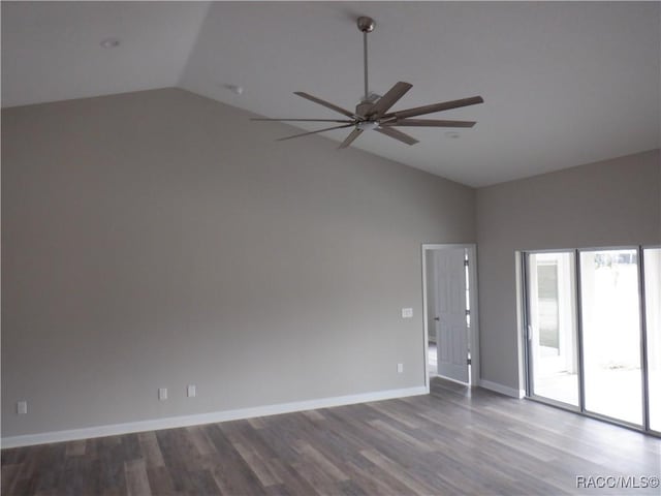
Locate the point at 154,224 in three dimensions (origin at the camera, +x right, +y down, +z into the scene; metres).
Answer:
(-2.02, -0.27, 5.69)

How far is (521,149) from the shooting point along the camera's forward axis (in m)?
5.67

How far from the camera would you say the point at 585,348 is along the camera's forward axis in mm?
5875

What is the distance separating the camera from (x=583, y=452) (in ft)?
15.4

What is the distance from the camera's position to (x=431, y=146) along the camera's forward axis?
613cm

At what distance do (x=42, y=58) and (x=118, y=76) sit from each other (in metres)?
0.89

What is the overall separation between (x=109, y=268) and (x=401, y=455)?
144 inches

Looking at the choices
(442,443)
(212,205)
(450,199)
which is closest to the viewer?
(442,443)

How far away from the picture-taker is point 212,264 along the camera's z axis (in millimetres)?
5934

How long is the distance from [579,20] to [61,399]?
229 inches

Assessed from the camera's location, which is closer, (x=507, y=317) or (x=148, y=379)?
(x=148, y=379)

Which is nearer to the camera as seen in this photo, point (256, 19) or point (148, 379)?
point (256, 19)

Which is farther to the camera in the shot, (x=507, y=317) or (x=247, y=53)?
(x=507, y=317)

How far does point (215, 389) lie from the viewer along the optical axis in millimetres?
5867

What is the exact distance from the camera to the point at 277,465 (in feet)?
14.8

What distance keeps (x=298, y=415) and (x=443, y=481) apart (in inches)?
92.7

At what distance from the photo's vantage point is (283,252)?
6.30m

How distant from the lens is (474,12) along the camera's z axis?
342cm

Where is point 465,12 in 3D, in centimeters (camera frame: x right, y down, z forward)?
(93, -163, 344)

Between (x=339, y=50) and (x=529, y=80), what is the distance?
163 cm

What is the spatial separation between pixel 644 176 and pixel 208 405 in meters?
5.39

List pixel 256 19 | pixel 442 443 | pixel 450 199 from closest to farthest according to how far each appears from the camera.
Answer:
pixel 256 19 → pixel 442 443 → pixel 450 199

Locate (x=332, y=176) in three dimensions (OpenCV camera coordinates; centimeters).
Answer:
(2, -96, 664)
